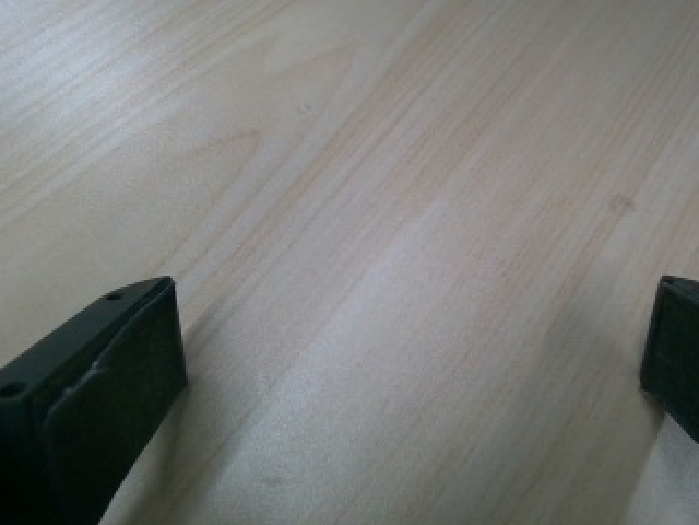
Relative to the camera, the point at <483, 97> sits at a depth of 5 inches.
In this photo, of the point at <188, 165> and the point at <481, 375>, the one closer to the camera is the point at <481, 375>.
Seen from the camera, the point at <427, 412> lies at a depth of 4 inches.
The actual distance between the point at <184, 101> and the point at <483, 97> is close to 3 inches.
